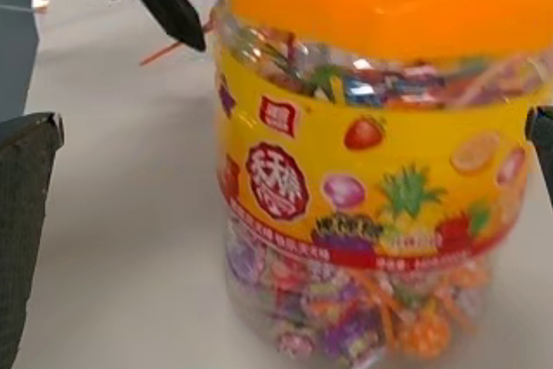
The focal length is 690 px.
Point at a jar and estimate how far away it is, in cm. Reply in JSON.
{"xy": [390, 51], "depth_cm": 22.1}
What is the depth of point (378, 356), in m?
0.308
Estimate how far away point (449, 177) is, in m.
0.249
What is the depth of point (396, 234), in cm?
26.0
